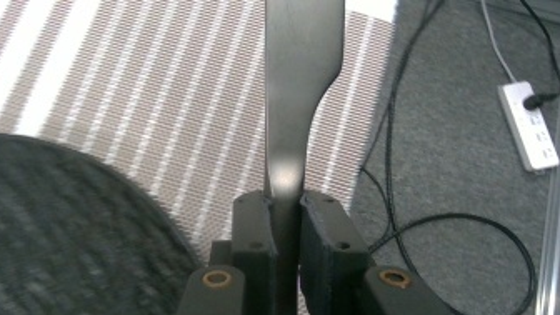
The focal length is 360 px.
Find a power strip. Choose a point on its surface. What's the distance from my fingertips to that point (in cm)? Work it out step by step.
Where the fingertips would meet: pixel (278, 220), depth ≈ 11.2 cm
Power strip: pixel (527, 125), depth ≈ 91.0 cm
Forward = object depth - fingertip depth = 91.0 - 11.2 = 79.8 cm
Right of the fingertips ≈ 69.5 cm
Down from the fingertips ≈ -19.3 cm
Distance = sqrt(forward^2 + right^2 + down^2) = sqrt(79.8^2 + 69.5^2 + (-19.3)^2) = 107.6 cm
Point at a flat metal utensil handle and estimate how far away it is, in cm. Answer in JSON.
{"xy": [297, 125], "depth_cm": 10.4}
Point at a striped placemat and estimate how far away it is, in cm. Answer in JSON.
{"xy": [172, 92], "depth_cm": 18.0}
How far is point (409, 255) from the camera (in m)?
0.839
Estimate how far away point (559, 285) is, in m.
0.852
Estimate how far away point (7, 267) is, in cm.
15.0
